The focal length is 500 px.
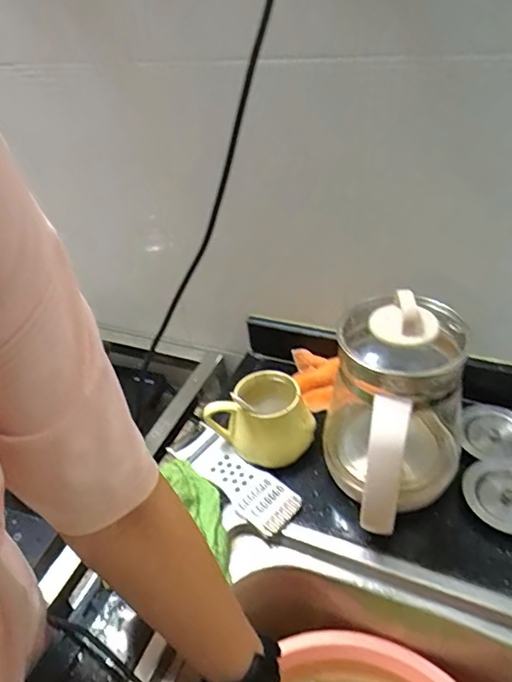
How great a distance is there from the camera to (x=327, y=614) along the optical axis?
1.762 ft

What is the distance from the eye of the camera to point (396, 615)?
520mm

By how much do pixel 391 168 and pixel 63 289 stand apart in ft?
1.472

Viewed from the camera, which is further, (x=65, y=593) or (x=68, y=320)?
(x=65, y=593)

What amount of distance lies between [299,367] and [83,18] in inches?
18.87

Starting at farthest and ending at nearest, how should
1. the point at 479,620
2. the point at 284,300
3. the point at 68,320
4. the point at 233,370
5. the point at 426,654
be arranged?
the point at 233,370 → the point at 284,300 → the point at 426,654 → the point at 479,620 → the point at 68,320

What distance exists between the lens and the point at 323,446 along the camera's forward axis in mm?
550

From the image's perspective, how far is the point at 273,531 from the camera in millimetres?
508

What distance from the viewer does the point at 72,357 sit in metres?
0.280

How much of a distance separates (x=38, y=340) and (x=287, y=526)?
343mm

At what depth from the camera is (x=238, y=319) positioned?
73.0 centimetres

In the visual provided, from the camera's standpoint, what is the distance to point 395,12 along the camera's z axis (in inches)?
15.99

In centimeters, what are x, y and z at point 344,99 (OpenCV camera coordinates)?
(9.9, -27.3, 56.1)

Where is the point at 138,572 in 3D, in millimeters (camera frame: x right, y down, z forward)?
(-83, 163, 350)

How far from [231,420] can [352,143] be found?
1.190 feet

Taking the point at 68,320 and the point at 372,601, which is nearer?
the point at 68,320

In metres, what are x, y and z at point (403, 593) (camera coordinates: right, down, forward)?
(0.138, 0.236, 0.464)

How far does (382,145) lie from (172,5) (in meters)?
0.267

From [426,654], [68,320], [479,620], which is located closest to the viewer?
[68,320]

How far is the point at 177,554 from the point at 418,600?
0.802ft

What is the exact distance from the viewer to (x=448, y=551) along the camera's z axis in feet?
1.558

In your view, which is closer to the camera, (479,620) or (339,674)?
(479,620)

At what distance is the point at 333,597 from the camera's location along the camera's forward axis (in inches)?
21.11
